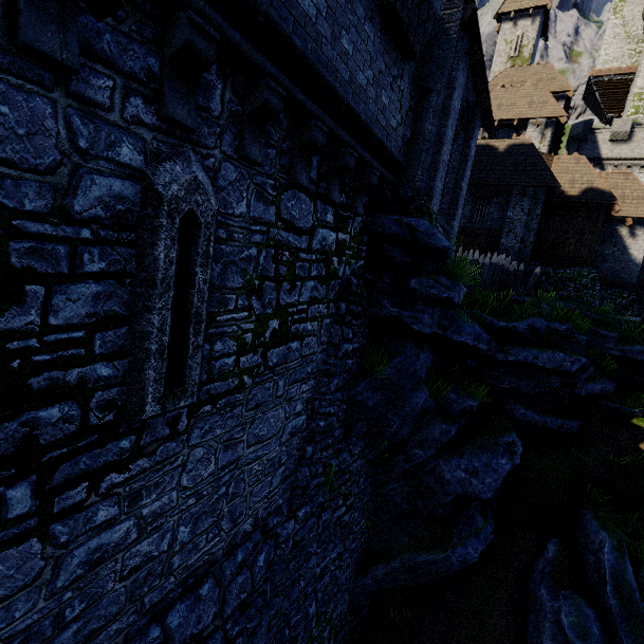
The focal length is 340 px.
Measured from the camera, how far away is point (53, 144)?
8.26 ft

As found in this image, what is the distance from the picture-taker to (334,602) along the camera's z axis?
8738mm

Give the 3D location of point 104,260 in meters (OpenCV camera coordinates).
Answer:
(-1.91, -0.54, 3.00)

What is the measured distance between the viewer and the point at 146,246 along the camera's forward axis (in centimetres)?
323

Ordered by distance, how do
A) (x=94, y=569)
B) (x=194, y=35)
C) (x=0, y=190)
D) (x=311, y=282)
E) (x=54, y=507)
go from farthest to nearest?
(x=311, y=282) > (x=94, y=569) > (x=54, y=507) > (x=194, y=35) > (x=0, y=190)

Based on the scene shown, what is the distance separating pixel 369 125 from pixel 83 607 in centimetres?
726

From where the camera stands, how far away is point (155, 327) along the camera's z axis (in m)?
3.42

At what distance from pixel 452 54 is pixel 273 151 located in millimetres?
5221

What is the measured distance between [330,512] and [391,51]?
9.49m

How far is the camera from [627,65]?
3651cm

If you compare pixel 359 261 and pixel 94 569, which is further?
pixel 359 261

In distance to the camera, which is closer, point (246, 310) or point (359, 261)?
point (246, 310)

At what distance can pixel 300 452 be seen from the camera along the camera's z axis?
707 cm

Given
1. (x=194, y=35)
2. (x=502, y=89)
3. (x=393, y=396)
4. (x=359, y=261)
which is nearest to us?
(x=194, y=35)

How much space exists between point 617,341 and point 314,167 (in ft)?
50.8

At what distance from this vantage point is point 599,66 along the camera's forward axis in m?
37.8

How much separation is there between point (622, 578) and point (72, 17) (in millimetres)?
14386

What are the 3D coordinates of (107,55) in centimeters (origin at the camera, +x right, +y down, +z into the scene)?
(-169, -209, 267)

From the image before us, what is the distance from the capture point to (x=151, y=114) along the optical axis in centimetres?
305

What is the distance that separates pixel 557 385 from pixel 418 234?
872cm

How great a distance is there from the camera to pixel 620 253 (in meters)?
20.9

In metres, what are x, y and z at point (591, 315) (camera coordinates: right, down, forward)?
(12.14, -0.28, 15.02)

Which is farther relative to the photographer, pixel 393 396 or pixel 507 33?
pixel 507 33
